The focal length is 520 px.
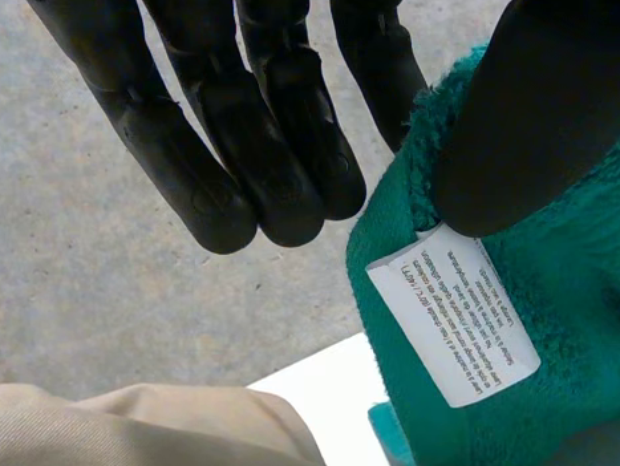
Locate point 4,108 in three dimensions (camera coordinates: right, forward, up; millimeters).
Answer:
(-302, 542, 123)

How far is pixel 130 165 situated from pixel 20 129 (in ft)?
0.356

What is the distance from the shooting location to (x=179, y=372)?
0.590 meters

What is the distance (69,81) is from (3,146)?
92 mm

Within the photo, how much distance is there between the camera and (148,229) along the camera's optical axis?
0.570m

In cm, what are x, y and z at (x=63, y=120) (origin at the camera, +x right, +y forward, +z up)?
(-24.9, 54.8, 11.4)

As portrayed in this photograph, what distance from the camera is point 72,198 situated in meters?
0.557

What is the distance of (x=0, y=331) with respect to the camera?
0.557m

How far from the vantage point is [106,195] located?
0.561 m

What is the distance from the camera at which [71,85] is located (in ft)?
1.796

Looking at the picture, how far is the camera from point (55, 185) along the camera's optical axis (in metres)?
0.553

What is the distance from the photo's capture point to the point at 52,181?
0.552 metres

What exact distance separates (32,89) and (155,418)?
45.0 cm

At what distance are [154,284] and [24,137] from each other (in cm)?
19.5
